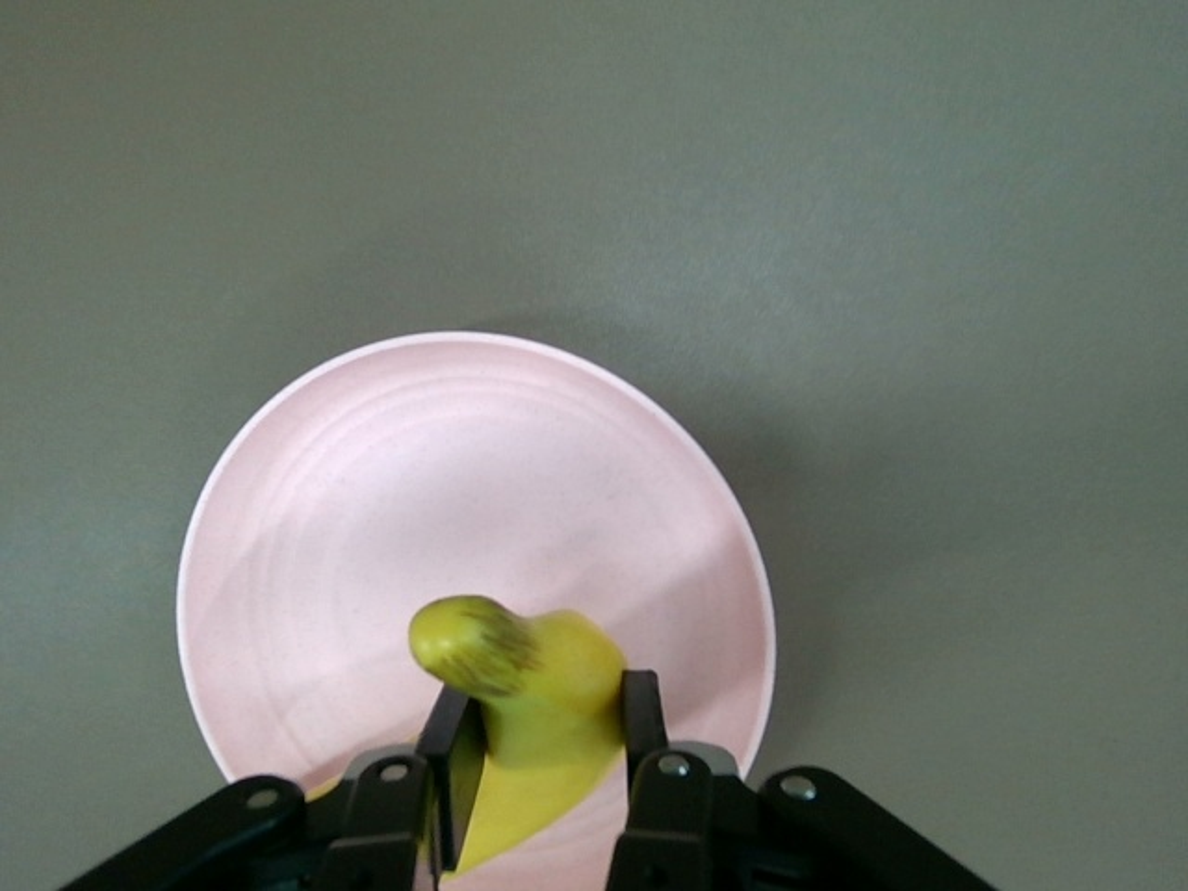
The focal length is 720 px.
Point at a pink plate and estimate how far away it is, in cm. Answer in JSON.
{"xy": [427, 468], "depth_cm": 24.7}
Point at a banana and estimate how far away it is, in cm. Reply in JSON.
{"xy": [542, 672], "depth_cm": 14.2}
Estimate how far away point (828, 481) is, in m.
0.241
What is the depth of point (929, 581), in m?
0.240
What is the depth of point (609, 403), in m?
0.229
